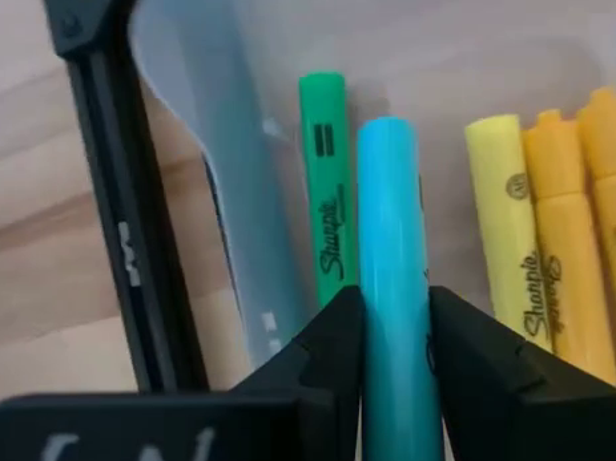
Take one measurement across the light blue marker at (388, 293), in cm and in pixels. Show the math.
Physical size ~ 1.4 cm
Opposite edges: (363, 295), (427, 292)
Size in pixels = sqrt((427 - 363)**2 + (295 - 292)**2) = 64 px
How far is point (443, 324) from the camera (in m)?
0.087
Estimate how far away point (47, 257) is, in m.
0.213
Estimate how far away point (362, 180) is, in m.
0.108
